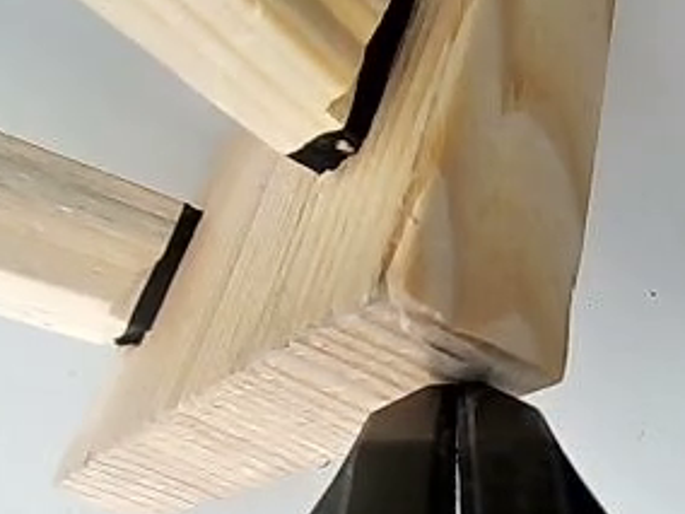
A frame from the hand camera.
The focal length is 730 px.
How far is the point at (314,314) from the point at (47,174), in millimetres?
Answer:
102 millimetres
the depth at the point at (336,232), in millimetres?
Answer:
96 millimetres
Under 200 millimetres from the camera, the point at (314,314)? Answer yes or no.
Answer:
yes
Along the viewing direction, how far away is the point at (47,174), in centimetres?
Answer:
17.0 centimetres
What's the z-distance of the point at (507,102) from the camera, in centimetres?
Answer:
9.6 centimetres
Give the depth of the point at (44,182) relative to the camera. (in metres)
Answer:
0.169 metres
